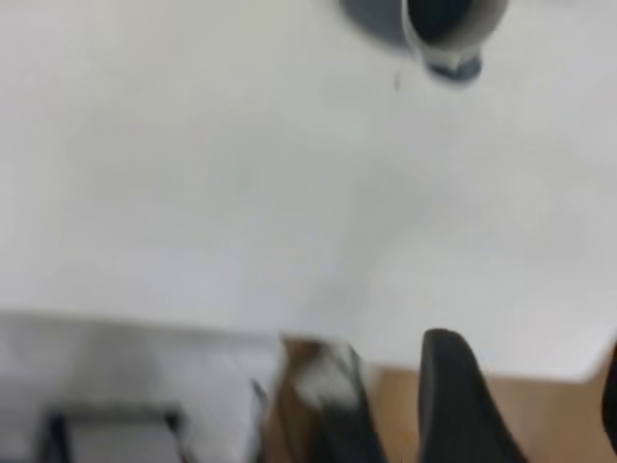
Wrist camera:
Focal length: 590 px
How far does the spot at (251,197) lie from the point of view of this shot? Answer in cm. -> 47.6 centimeters
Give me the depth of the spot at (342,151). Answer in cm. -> 49.3 centimeters
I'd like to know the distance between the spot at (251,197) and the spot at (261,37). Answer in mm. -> 124 millimeters
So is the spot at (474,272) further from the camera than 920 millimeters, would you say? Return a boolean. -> False
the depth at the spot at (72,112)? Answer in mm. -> 386 millimeters
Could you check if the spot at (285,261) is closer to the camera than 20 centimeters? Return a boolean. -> False
